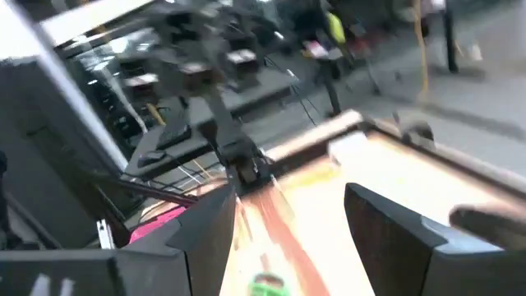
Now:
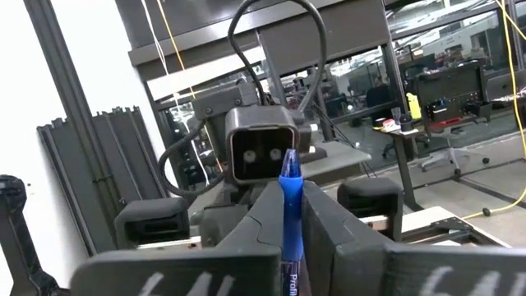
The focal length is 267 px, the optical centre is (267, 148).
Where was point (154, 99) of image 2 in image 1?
[55, 44]
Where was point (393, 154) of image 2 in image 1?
[322, 77]
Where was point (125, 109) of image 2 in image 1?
[19, 61]
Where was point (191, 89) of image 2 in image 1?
[100, 28]
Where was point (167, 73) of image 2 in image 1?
[66, 9]
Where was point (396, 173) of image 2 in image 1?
[326, 95]
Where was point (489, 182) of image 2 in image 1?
[400, 91]
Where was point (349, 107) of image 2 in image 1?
[280, 36]
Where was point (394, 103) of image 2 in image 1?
[319, 26]
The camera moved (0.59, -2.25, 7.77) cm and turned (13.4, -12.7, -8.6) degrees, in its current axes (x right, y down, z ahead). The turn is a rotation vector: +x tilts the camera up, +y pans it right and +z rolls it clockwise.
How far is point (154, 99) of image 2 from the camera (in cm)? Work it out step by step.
Match in image 1: (55, 44)
Lens distortion: small
Corrected for the turn = (55, 44) rotated by (-13.4, 12.7, 8.6) degrees = (158, 99)
Shift in x = 158 - 154 = 4 px, too small to triangulate
Depth by eye ~ 367.7 cm
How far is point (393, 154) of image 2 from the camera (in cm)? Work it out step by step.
Match in image 1: (322, 77)
Lens distortion: small
Corrected for the turn = (322, 77) rotated by (-13.4, 12.7, 8.6) degrees = (391, 152)
Shift in x = 391 - 393 = -2 px, too small to triangulate
Depth by eye ~ 365.0 cm
